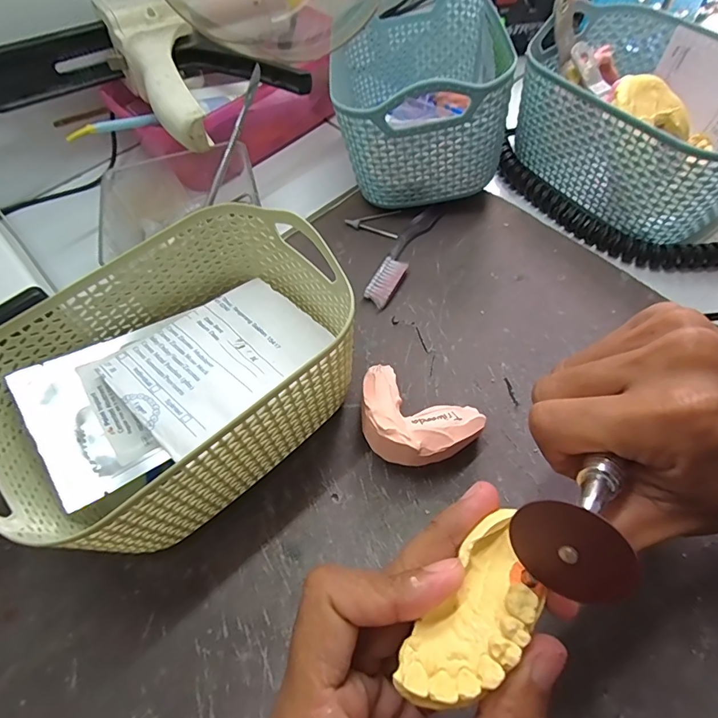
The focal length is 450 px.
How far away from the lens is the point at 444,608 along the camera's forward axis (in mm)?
144

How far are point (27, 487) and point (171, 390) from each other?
7.1 cm

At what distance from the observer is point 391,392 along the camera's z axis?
0.245 metres

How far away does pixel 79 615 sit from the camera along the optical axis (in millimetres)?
223

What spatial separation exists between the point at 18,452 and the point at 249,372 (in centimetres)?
11.2

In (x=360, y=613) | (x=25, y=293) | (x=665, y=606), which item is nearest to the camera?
(x=360, y=613)

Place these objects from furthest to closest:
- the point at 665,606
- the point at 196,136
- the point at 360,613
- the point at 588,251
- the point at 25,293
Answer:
the point at 588,251 > the point at 196,136 > the point at 25,293 > the point at 665,606 > the point at 360,613

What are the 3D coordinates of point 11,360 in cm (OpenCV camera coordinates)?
(-16.8, 0.1, 21.9)

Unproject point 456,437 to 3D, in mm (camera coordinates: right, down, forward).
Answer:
(50, 40, 231)

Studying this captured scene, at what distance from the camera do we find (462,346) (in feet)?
0.946

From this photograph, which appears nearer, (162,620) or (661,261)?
(162,620)

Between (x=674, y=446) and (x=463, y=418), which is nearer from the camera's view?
(x=674, y=446)

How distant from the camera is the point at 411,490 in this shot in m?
0.243

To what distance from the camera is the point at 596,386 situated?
0.551ft

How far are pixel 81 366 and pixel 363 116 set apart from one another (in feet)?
0.705

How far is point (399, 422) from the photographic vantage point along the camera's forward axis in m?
0.231

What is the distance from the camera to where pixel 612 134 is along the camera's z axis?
282mm

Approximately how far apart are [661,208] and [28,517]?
0.376 m

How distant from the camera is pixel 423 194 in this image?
0.325 m

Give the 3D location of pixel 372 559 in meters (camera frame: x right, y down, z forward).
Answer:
(0.007, 0.101, 0.228)

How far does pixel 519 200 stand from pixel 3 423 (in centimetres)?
36.0

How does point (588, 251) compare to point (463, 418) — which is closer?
point (463, 418)

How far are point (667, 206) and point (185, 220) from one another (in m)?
0.289
